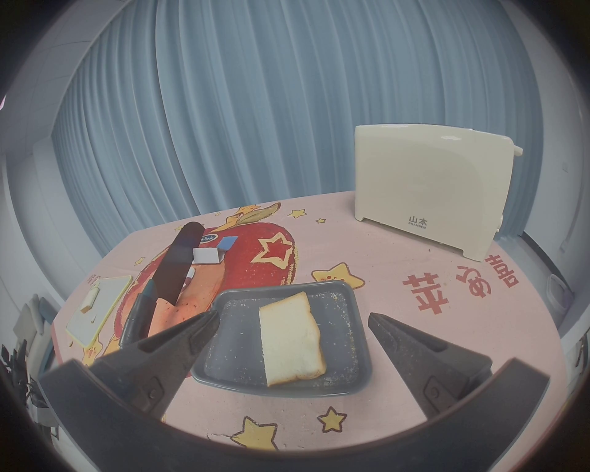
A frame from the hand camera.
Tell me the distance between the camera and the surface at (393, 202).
210 millimetres.
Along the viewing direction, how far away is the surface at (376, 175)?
212 millimetres.
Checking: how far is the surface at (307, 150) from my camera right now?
787 millimetres.
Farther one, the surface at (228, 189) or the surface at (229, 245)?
The surface at (228, 189).
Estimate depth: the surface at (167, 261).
183 millimetres.
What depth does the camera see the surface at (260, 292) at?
175 millimetres.
